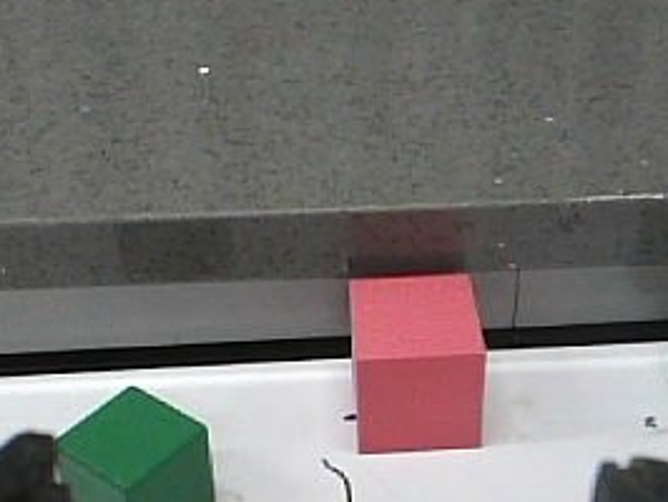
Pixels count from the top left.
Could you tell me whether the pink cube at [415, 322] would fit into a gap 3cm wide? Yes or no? no
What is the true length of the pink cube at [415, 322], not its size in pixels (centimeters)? ~8.1cm
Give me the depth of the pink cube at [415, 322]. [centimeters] ~56.8cm
